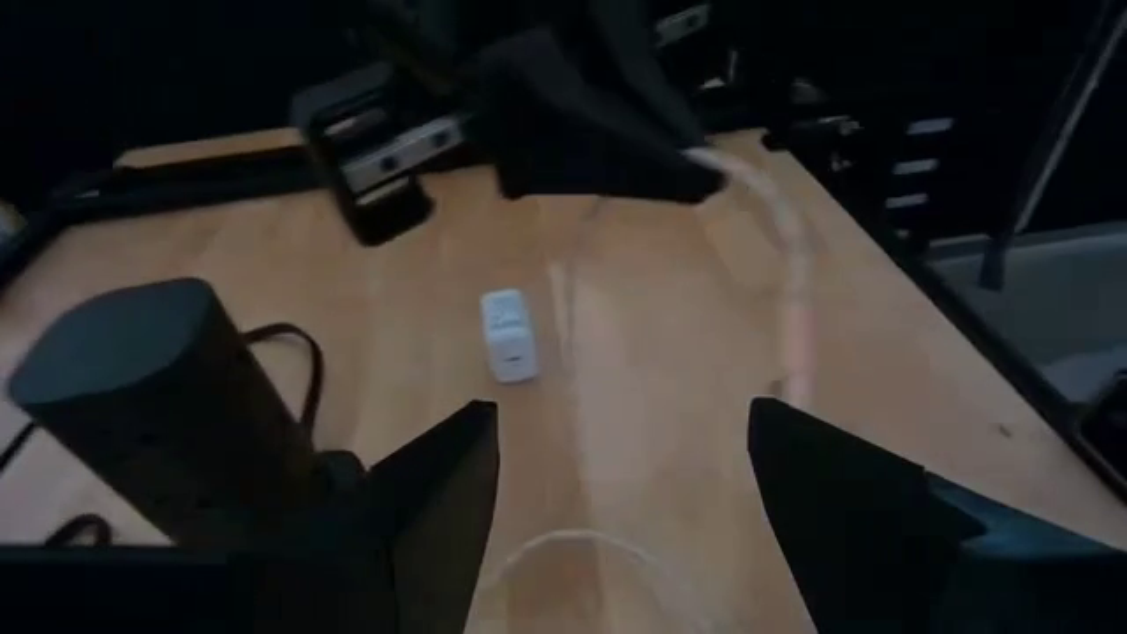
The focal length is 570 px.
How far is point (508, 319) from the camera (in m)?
0.346
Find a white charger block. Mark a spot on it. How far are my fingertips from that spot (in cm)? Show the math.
Where the fingertips would meet: at (620, 422), depth ≈ 11.0 cm
White charger block: at (511, 331), depth ≈ 34.1 cm
Ahead = object depth − fingertip depth = 34.1 − 11.0 = 23.1 cm
Right of the fingertips ≈ -4.4 cm
Down from the fingertips ≈ -1.4 cm
Distance = √(ahead² + right² + down²) = √(23.1² + (-4.4)² + (-1.4)²) = 23.6 cm
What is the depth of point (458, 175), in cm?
58.1
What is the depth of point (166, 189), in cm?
58.1
